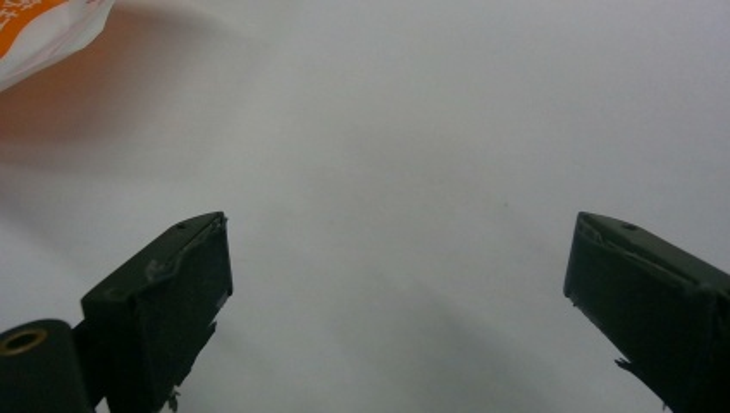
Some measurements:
Along the camera's viewing axis, point <675, 200> is 0.17 m out.
Seen from the camera, point <327, 67> lies at a depth of 0.20 m.
The actual distance between point <407, 351> and point <157, 217> is close to 0.11 m.
Looking through the camera, point <407, 351> is about 0.13 m away.
Checking point <317, 86> against point <546, 236>, the farther from the camera turns out to be point <317, 86>.
Measured in 3D, the distance from point <546, 236> to point <327, 67> is 0.14 m.
The depth of point <157, 217> is 0.16 m.
